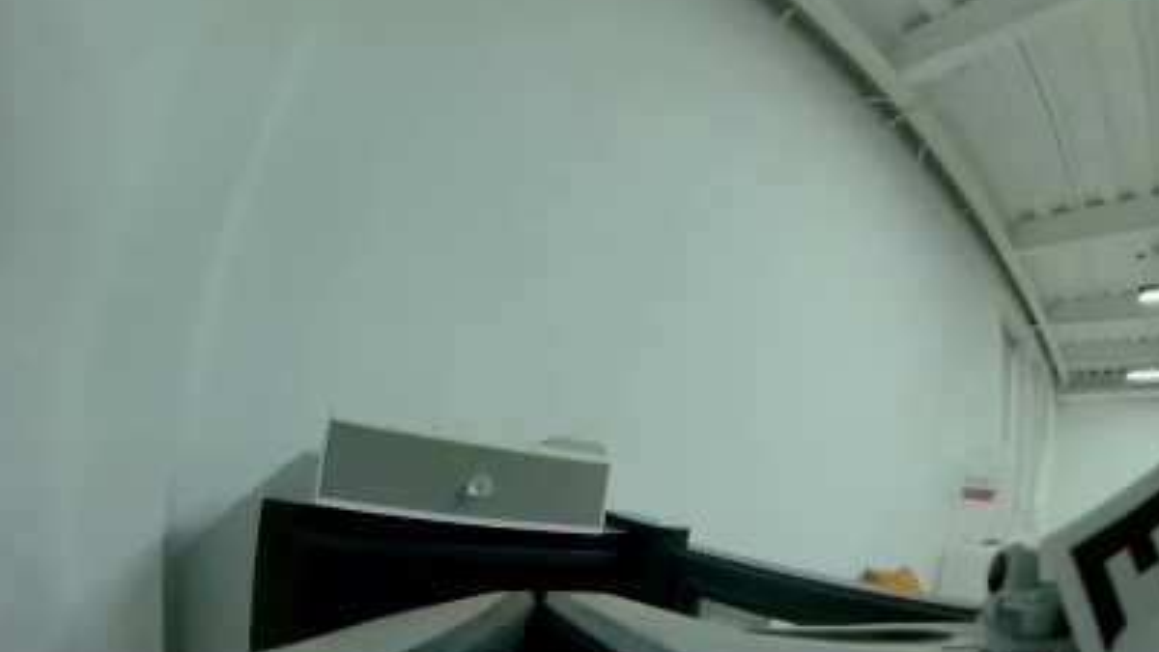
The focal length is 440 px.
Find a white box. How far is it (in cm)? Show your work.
Pixel: (462, 476)
Edges: (458, 514), (467, 442)
Apparent span = √((467 - 458)² + (514 - 442)²) = 73 px
Real span ≈ 5.8 cm
Depth = focal length × real span / apparent span = 440 × 5.8 / 73 = 35.0 cm
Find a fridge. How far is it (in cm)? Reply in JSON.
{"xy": [438, 569], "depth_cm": 34.0}
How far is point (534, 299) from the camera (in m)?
0.787
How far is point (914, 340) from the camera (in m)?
1.433
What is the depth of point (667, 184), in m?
0.939
